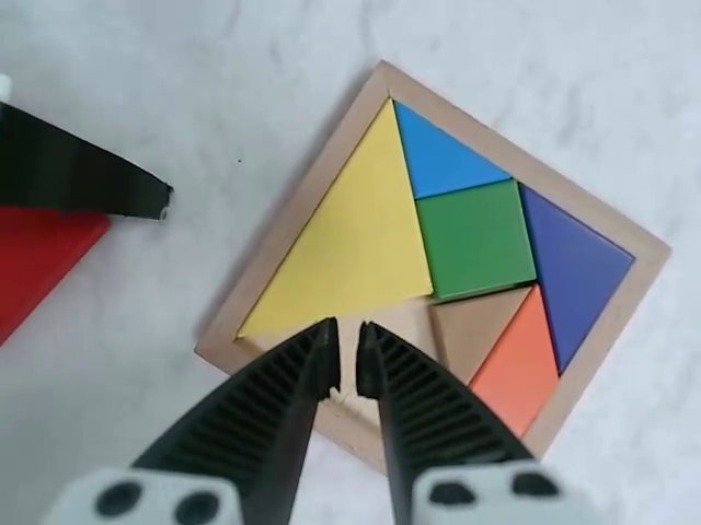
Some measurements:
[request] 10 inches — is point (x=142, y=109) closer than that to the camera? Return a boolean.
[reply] True
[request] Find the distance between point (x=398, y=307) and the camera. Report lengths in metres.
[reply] 0.176 metres, roughly.
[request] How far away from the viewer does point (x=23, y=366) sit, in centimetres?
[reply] Estimated at 17.4 centimetres.
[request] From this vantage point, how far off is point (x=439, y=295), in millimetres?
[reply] It's 168 millimetres away.
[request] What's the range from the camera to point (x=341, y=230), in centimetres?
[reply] Its depth is about 16.8 centimetres.
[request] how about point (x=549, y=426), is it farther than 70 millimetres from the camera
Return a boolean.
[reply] True
